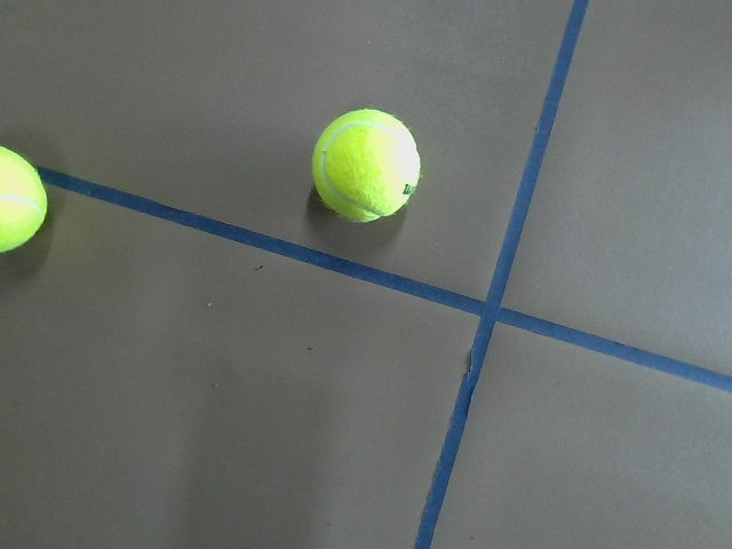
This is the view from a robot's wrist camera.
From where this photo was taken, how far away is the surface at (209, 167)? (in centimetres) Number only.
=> 36.9
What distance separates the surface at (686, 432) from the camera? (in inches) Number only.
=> 13.9
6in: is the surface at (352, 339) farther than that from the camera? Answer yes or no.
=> Yes.
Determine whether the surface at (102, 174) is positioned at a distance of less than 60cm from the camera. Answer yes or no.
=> Yes.
